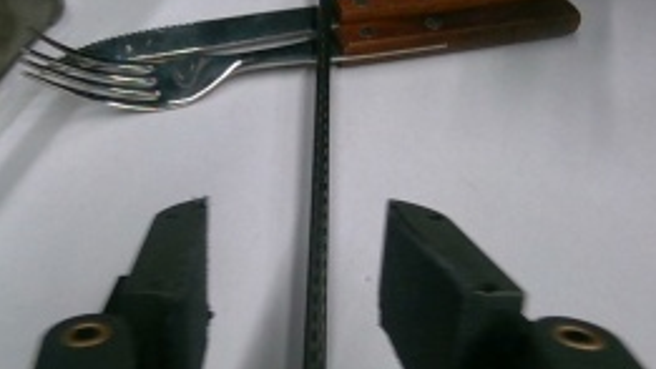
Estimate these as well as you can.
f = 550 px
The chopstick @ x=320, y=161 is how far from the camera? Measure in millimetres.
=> 169 millimetres.
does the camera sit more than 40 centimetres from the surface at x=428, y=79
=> No.
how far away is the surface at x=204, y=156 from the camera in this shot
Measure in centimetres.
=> 16.8 centimetres.
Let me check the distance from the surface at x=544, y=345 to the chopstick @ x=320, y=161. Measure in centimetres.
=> 10.8 centimetres.
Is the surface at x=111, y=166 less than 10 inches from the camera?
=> Yes.
